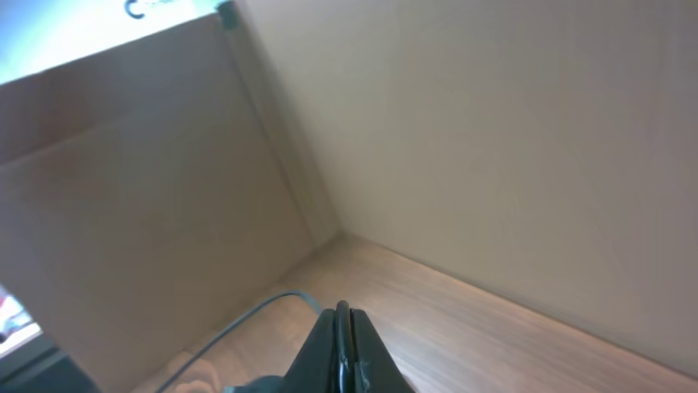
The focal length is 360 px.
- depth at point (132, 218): 33.5 inches
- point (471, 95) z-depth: 22.6 inches
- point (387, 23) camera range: 24.5 inches
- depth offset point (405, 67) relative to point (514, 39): 6.5 inches
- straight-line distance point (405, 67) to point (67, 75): 27.7 inches
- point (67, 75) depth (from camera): 29.1 inches
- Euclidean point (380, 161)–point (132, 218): 24.2 inches
